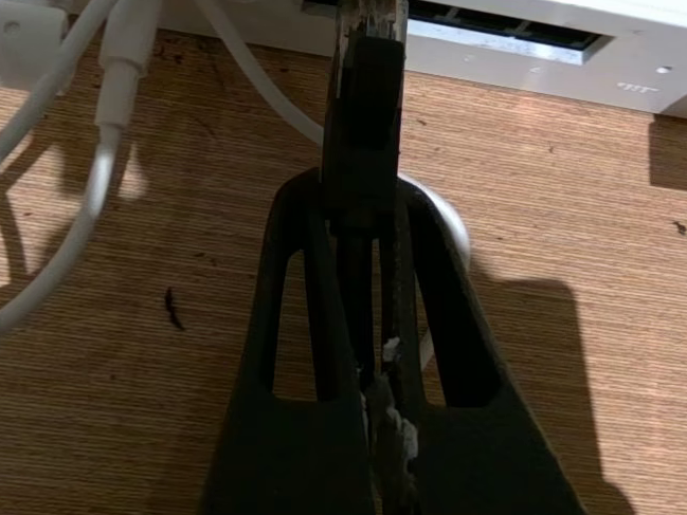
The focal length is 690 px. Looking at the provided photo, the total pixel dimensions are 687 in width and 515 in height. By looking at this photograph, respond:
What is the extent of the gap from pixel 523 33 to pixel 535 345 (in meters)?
0.062

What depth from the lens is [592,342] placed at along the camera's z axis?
0.144m

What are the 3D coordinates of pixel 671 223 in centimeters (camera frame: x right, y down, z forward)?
(7.1, -0.7, 15.3)

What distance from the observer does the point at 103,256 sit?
0.127 m

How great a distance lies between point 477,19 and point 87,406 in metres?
0.103

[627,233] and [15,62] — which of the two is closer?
[15,62]

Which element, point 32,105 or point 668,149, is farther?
point 668,149

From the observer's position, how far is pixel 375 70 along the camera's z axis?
10.6cm

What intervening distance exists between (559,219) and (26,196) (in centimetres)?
10.8

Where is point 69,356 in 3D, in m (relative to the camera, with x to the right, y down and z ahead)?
(-0.050, 0.018, 0.122)

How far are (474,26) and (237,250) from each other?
6.3cm

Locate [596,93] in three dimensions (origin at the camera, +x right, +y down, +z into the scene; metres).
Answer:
(0.054, -0.035, 0.149)

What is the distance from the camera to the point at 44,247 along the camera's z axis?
12.5 cm

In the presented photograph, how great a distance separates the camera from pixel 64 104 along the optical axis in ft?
0.428

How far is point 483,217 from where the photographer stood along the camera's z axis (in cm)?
14.5

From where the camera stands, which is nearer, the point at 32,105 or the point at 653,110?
the point at 32,105

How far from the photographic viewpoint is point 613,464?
0.140 meters

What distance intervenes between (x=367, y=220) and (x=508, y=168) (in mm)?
55

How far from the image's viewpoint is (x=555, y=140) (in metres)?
0.151

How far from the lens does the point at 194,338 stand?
0.127 m

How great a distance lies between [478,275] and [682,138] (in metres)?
0.060
